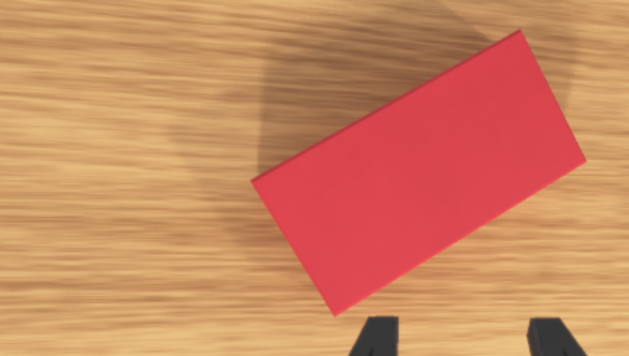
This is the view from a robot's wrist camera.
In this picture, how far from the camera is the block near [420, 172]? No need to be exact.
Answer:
15 cm
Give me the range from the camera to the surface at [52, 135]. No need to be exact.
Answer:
17 cm
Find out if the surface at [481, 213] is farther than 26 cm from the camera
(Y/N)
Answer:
N
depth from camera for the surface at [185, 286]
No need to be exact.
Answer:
17 cm
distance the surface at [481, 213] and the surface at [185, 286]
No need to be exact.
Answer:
9 cm
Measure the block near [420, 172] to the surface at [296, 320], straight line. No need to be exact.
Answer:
6 cm
